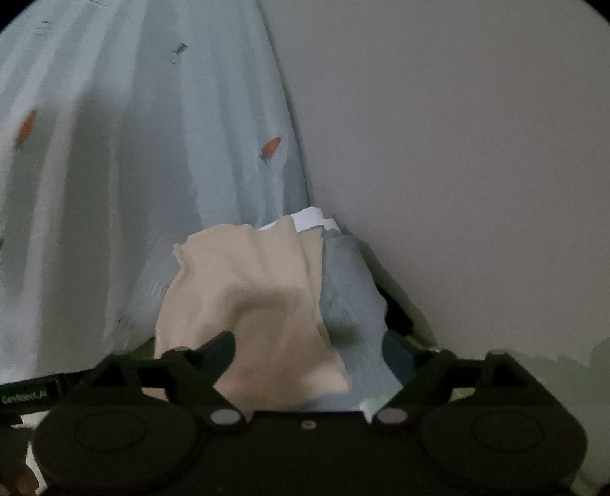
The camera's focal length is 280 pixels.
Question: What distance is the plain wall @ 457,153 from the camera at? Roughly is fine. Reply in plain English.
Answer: From where the picture was taken, the plain wall @ 457,153 is about 199 mm away.

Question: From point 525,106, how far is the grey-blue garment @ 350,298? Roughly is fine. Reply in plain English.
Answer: The distance from point 525,106 to the grey-blue garment @ 350,298 is 260 mm.

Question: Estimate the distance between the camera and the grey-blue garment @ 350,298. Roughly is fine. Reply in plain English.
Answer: The z-distance from the camera to the grey-blue garment @ 350,298 is 320 mm.

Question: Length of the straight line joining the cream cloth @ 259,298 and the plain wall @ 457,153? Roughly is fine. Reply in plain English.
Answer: A string stretched from the cream cloth @ 259,298 to the plain wall @ 457,153 would measure 239 mm.

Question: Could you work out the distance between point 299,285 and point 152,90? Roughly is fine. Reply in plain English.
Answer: Point 299,285 and point 152,90 sit about 369 mm from each other.

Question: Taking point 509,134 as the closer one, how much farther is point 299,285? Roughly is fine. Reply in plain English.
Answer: The depth of point 299,285 exceeds that of point 509,134 by 174 mm.

